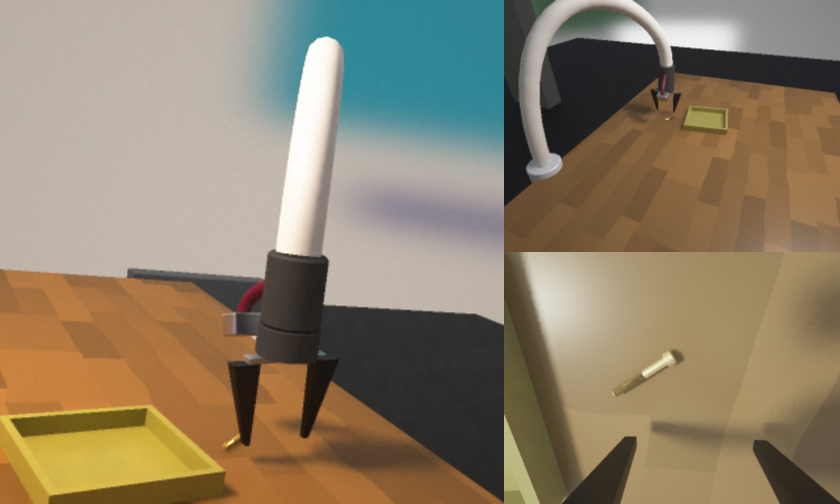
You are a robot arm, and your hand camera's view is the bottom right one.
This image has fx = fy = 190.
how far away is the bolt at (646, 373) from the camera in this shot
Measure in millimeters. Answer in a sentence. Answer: Looking through the camera, the bolt at (646, 373) is about 99 mm away.
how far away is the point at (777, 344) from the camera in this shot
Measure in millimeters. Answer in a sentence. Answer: Looking through the camera, the point at (777, 344) is about 101 mm away.
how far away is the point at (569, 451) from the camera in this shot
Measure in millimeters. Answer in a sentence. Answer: Looking through the camera, the point at (569, 451) is about 123 mm away.
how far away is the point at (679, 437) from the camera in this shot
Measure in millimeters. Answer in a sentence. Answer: Looking through the camera, the point at (679, 437) is about 120 mm away.
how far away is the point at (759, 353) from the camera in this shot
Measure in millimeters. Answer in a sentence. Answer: Looking through the camera, the point at (759, 353) is about 102 mm away.
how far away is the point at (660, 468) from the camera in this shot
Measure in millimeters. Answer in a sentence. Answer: Looking through the camera, the point at (660, 468) is about 129 mm away.
